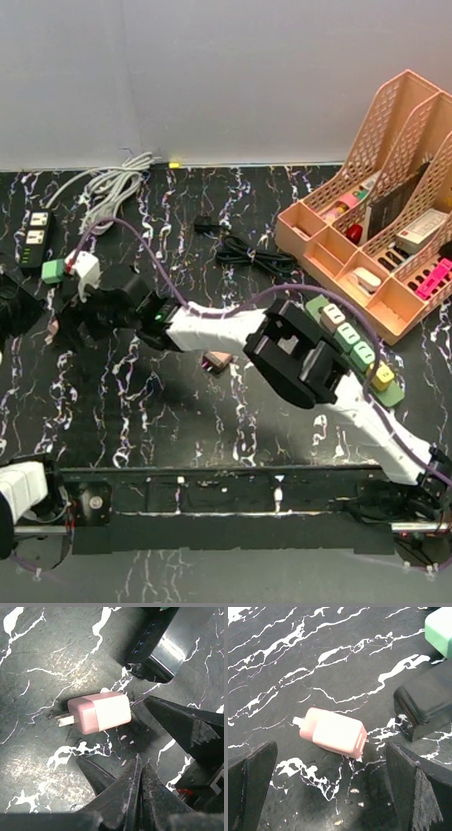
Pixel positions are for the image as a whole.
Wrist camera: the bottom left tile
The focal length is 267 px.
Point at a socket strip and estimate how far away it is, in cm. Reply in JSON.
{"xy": [159, 649], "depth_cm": 22.3}
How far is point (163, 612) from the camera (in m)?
0.244
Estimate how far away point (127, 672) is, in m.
0.267
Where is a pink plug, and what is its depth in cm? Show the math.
Pixel: (97, 713)
Opposite edges: (58, 720), (129, 707)
Size in pixels = √((129 − 58)² + (720 − 707)²) = 72 px
True size ≈ 6.3 cm
Distance from the camera = focal length × true size / size in pixels = 267 × 6.3 / 72 = 23.4 cm
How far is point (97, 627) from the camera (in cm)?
24.4
